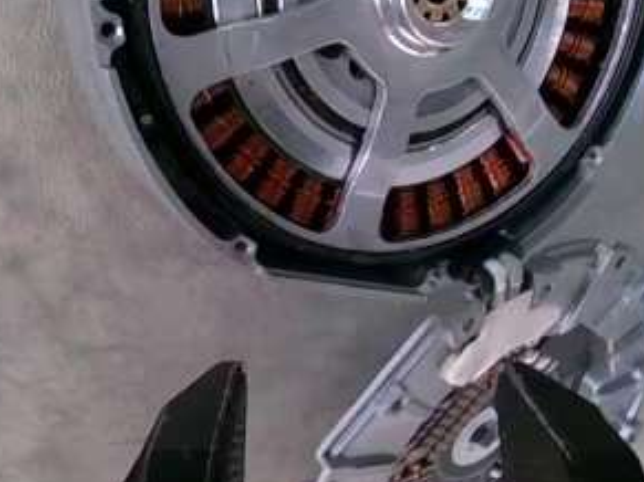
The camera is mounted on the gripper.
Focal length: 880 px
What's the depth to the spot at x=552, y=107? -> That's 15.0 cm.
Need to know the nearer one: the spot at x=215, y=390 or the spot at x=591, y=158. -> The spot at x=215, y=390 is in front.
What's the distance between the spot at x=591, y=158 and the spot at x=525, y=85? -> It comes to 2.3 cm.
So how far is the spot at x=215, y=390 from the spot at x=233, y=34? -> Somewhere around 5.1 cm.
